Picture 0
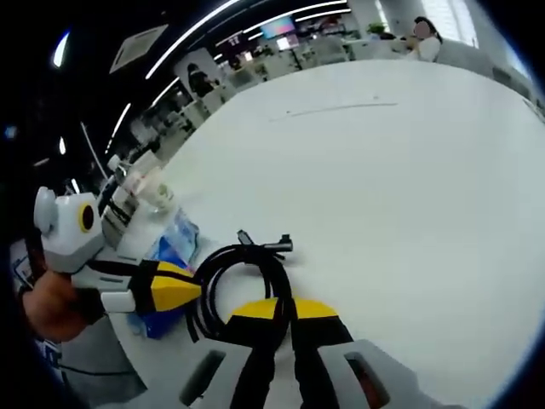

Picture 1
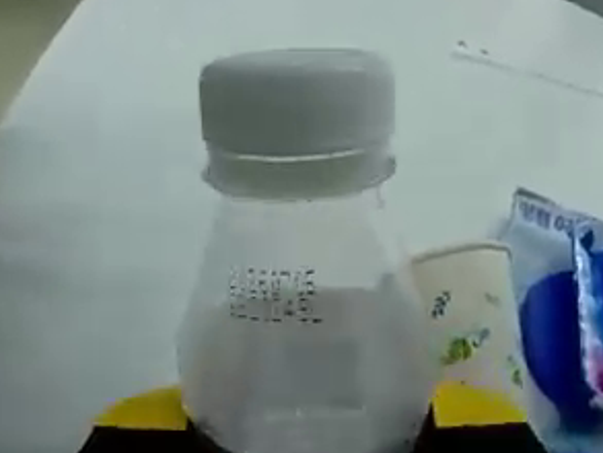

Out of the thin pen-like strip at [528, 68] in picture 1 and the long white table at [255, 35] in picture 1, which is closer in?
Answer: the long white table
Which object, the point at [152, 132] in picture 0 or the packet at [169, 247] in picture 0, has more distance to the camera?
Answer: the point at [152, 132] in picture 0
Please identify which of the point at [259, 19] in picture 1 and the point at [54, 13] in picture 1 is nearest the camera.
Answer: the point at [259, 19] in picture 1
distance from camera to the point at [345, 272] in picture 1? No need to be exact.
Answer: 3 inches
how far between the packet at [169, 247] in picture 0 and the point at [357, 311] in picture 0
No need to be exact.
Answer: 8 inches
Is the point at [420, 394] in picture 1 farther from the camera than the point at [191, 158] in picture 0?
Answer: no
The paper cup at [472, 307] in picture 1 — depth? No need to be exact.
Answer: 7 inches
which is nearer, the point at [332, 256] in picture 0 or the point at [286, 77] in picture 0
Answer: the point at [332, 256] in picture 0
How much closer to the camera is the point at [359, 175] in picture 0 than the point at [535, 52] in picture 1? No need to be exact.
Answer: 15 inches
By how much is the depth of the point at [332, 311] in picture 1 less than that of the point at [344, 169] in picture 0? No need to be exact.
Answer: 5 inches
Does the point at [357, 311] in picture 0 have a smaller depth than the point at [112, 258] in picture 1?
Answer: yes
